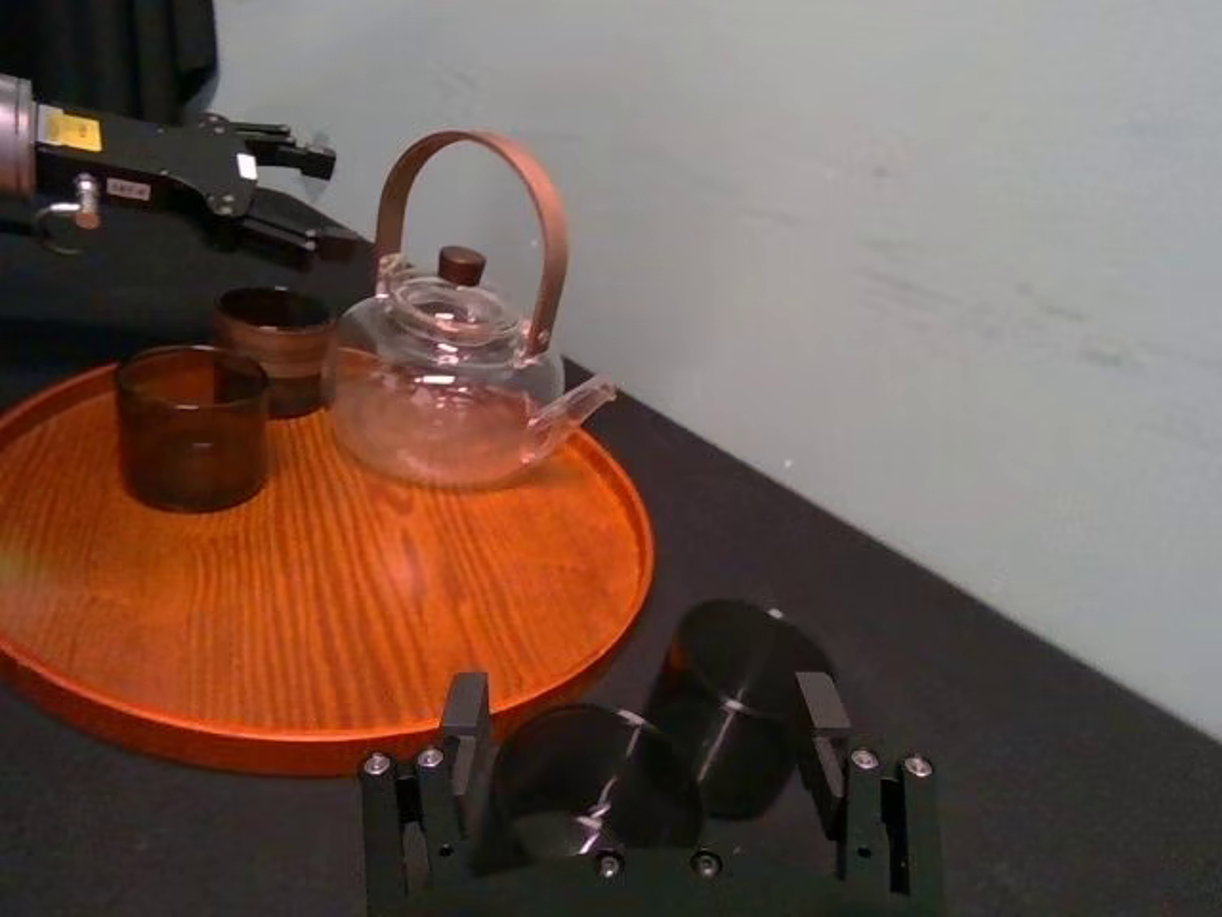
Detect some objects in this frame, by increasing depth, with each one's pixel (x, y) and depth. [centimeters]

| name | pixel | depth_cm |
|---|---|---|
| dark glass cup | [573, 780] | 26.8 |
| round wooden tray | [317, 623] | 32.1 |
| dark glass cup | [774, 621] | 32.4 |
| dark glass cup | [191, 419] | 33.4 |
| black cloth | [1064, 791] | 35.1 |
| clear glass teapot | [430, 381] | 40.6 |
| dark glass cup | [287, 331] | 42.3 |
| black cloth | [142, 60] | 89.7 |

